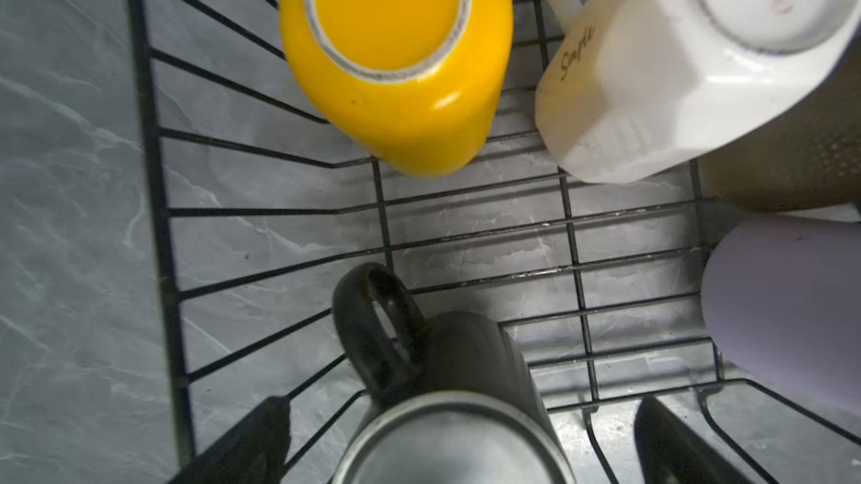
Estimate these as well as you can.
1. With respect to the white mug at (716, 22), does a leftward slide of the gripper in the camera image move it away from it or toward it?
A. away from it
B. toward it
A
2. If this photo were mirrored by mistake, on which side of the white mug at (716, 22) would the lilac tumbler at (846, 310) appear, right or left?
A. left
B. right
A
3. In top-left-origin pixel coordinates, would checking whether the y of the lilac tumbler at (846, 310) is below the y of the white mug at (716, 22) numerically return true?
A. no
B. yes
A
4. Taking min over x of the image's centre point and the lilac tumbler at (846, 310), which would be picked, the object or the centre?
A. the object
B. the centre
B
